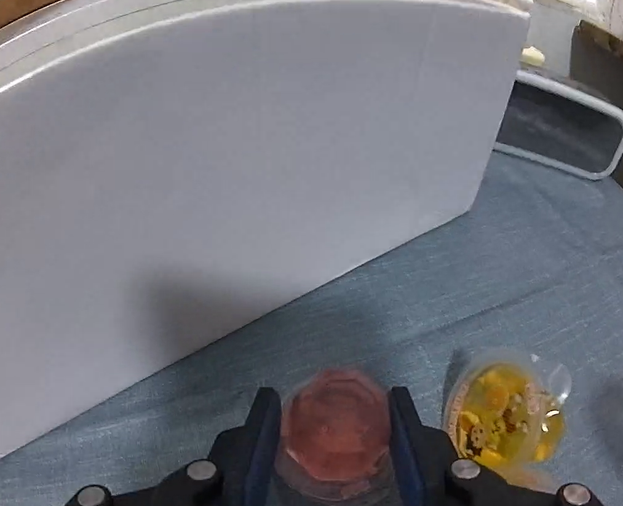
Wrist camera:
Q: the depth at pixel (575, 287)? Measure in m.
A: 0.169
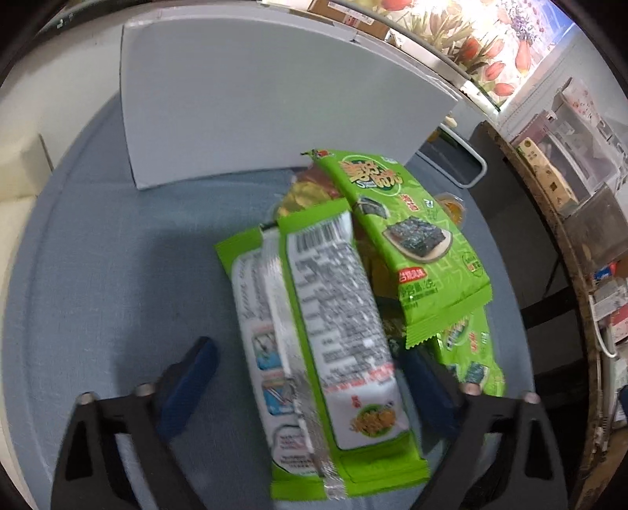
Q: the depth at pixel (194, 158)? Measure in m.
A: 0.140
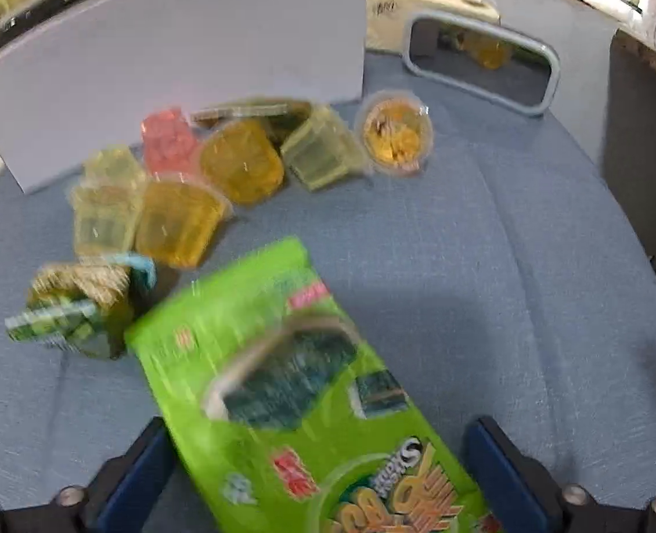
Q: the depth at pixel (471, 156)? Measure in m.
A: 0.208
